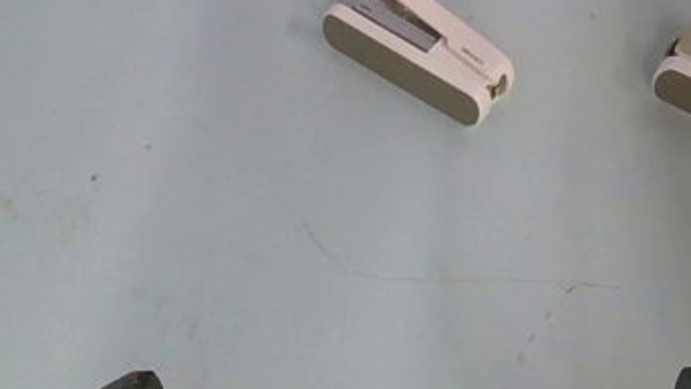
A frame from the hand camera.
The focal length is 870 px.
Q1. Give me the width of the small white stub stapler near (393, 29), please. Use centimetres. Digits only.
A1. 4.8

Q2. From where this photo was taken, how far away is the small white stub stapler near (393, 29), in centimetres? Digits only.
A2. 47.2

